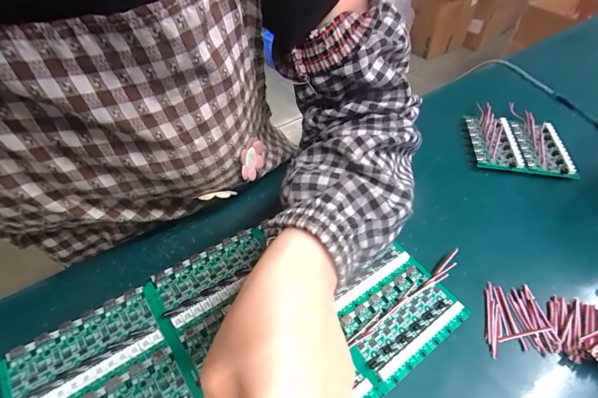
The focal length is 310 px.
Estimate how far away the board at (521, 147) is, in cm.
40.8
